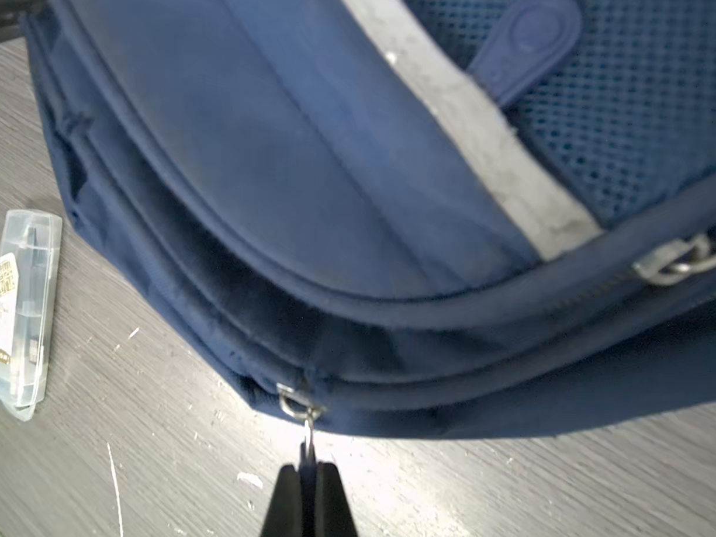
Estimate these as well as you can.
What's the range from the camera to pixel x=388, y=99? Reply in plain English. Answer: I'd say 77 mm.
Estimate the distance from the camera to pixel x=569, y=81. Reply in plain English. Answer: It's 74 mm away.
Would you say pixel x=320, y=470 lies more than 44 mm from where the camera is? Answer: Yes.
Quick one: depth of pixel x=194, y=105? Reply in plain English. Answer: Depth: 84 mm.
What's the length of the vector from pixel x=481, y=482 to pixel x=569, y=81? Reply in plain English. Answer: About 174 mm apart.
